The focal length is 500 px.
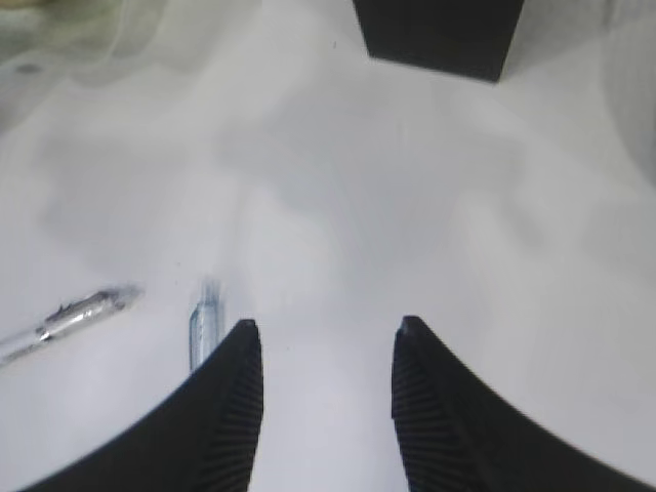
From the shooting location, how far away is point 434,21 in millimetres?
218

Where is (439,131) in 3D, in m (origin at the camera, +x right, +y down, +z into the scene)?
(0.058, -0.050, 0.267)

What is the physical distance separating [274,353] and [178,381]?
0.189 ft

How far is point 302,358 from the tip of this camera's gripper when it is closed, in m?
0.155

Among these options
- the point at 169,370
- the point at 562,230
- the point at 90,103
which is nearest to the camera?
the point at 562,230

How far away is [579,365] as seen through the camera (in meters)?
0.241

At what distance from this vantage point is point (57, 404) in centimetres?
29.5

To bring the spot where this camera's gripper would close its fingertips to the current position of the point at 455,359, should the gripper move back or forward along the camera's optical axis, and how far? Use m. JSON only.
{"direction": "back", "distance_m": 0.025}

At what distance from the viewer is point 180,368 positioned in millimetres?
282

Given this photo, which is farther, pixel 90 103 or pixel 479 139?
pixel 90 103

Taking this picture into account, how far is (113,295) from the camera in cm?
28.9

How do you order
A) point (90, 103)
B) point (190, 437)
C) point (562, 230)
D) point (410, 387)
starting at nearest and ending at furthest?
point (190, 437)
point (410, 387)
point (562, 230)
point (90, 103)

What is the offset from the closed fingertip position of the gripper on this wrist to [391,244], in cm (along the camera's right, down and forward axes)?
(3.3, -1.6, 14.4)

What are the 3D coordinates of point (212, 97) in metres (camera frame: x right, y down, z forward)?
(-0.069, -0.076, 0.296)

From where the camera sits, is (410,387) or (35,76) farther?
(35,76)

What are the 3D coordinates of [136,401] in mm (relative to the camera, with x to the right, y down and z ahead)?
(-109, 98, 285)

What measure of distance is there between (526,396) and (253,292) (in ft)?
0.486

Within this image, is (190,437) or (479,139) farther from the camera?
(479,139)

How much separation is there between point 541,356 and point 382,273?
3.39 inches

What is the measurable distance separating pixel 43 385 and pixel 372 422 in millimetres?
195

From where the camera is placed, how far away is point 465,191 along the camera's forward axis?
261 millimetres

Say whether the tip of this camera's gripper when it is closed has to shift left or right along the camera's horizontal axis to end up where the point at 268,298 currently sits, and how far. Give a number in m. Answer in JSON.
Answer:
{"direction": "left", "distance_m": 0.033}

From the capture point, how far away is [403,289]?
0.262 m

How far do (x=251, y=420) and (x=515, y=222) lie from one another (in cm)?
19.1

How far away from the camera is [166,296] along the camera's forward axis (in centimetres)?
28.8

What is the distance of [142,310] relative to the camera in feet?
0.950

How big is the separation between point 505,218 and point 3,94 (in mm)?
318
